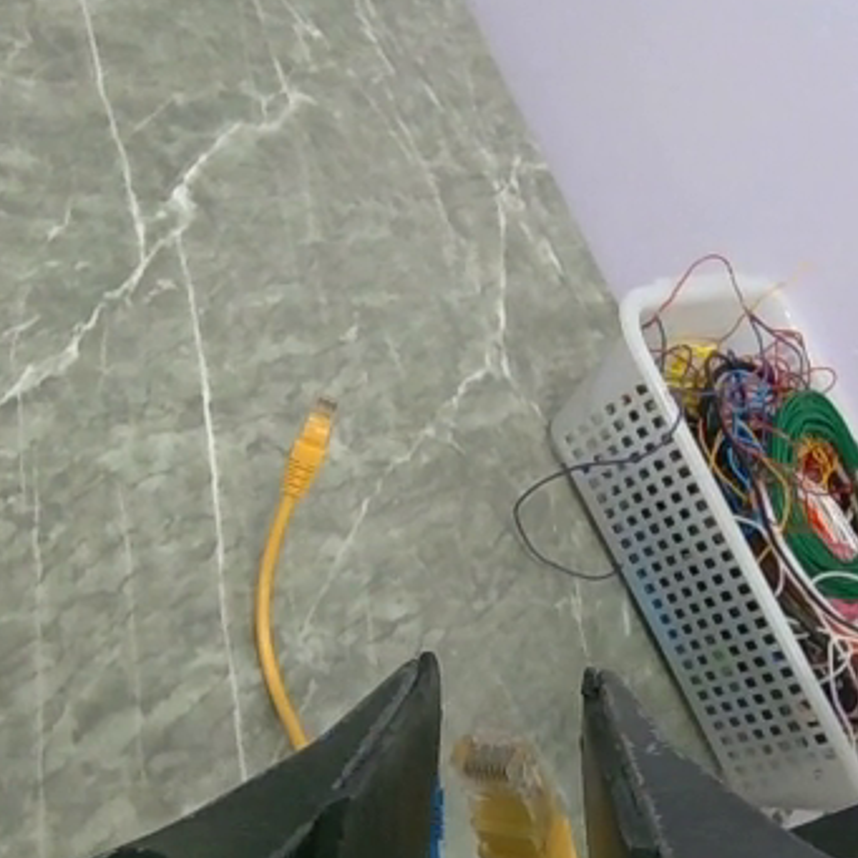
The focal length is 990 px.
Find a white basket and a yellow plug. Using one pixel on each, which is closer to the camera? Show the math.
White basket: pixel (771, 725), depth: about 57.0 cm
Yellow plug: pixel (519, 821), depth: about 15.3 cm
Depths: 15.3 < 57.0
Closer to the camera: yellow plug
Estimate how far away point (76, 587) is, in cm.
36.3
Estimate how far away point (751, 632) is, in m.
0.552
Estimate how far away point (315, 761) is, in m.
0.102
